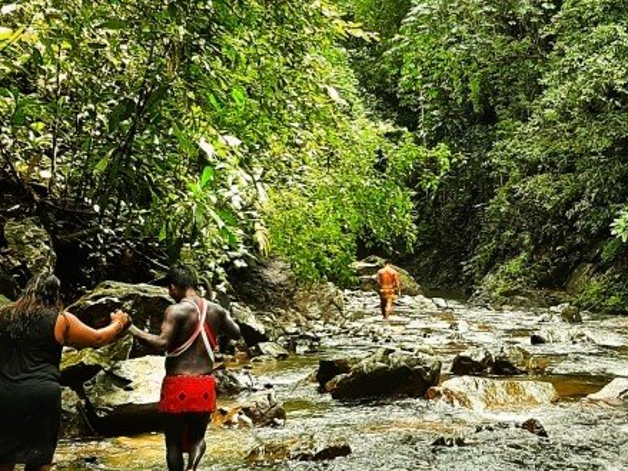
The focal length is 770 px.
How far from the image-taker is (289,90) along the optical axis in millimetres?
6245

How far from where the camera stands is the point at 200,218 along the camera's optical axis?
4080 millimetres

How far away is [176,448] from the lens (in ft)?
18.9

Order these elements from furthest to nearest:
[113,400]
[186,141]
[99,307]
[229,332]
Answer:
1. [99,307]
2. [113,400]
3. [229,332]
4. [186,141]

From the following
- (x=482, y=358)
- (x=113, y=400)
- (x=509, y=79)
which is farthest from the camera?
(x=509, y=79)

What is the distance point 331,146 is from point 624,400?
6.87m

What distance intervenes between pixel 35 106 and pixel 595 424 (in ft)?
19.4

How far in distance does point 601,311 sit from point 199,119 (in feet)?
53.8

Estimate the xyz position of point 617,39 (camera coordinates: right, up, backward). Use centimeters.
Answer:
(751, 486, -1916)

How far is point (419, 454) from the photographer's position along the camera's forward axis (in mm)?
6521

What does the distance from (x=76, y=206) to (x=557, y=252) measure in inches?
690

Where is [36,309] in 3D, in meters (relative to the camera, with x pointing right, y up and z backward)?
(-1.71, -0.46, -4.72)

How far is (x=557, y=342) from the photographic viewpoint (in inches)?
544

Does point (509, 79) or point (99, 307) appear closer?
point (99, 307)

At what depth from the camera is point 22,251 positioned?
10.0 metres

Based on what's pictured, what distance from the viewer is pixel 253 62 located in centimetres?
587

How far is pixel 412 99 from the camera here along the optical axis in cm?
3069

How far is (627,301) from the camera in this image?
18365 millimetres

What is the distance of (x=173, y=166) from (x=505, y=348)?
22.7 ft

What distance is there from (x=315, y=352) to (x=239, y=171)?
8610mm

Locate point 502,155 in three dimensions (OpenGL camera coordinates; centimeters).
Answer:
(598, 254, -2451)

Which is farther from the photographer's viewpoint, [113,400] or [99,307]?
[99,307]
